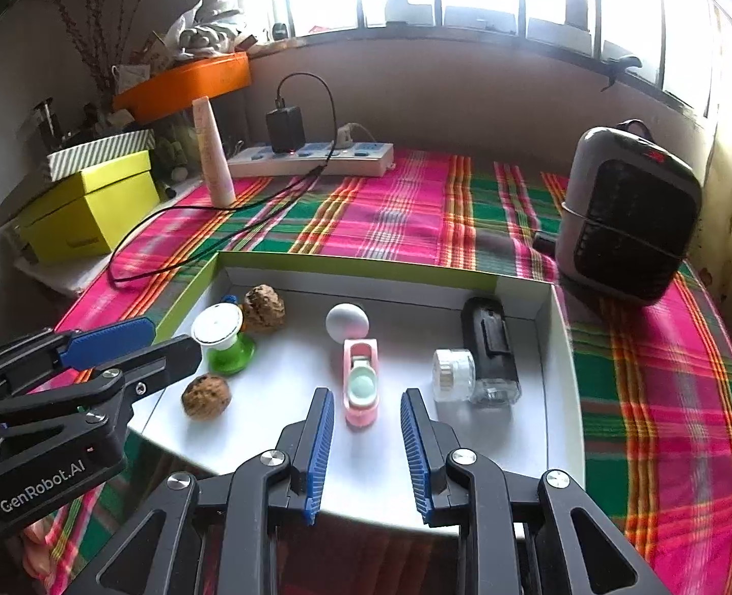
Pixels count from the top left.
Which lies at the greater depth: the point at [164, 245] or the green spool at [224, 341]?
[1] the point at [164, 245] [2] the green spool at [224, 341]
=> 1
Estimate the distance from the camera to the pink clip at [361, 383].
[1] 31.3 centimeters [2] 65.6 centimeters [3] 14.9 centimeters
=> 3
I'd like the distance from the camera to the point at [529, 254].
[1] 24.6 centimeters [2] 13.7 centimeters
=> 1
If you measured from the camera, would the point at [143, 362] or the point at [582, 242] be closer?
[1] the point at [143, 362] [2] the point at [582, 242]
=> 1
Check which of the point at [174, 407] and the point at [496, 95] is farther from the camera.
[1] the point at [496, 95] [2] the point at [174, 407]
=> 1
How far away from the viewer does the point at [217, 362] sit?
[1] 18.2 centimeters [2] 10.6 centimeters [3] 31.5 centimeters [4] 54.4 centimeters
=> 1
